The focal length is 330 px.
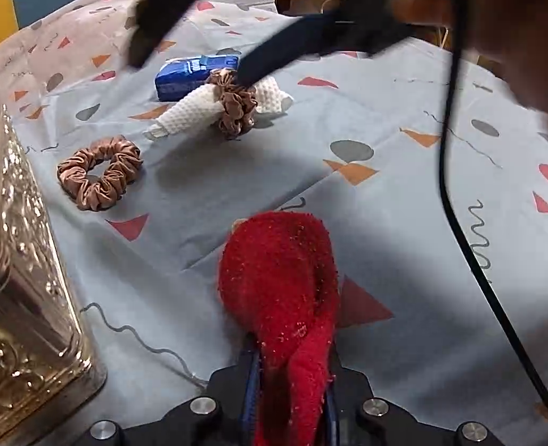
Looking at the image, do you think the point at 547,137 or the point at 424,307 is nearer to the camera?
the point at 424,307

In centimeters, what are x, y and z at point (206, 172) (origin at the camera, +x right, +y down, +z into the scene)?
(-4.3, -3.3, 20.5)

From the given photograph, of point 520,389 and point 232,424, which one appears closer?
point 232,424

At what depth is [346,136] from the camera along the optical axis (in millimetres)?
238

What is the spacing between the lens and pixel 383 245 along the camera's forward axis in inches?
6.50

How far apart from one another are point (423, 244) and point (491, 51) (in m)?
0.112

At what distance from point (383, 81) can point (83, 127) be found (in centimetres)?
30.6

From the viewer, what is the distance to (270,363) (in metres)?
0.094

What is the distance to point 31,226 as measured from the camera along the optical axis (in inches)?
3.94

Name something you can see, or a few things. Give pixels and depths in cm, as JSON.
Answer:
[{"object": "red sock", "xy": [284, 291], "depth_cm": 10.3}]

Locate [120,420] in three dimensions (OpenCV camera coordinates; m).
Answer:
(-0.063, 0.076, 0.102)

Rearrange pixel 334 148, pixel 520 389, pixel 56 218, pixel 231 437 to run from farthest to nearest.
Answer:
1. pixel 334 148
2. pixel 56 218
3. pixel 520 389
4. pixel 231 437

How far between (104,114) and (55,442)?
0.266 m

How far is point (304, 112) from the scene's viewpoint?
0.859 ft

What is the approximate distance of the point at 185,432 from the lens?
61mm

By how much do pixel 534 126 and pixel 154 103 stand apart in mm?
430

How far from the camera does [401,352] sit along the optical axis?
12.3 cm

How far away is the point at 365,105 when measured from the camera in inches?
10.90
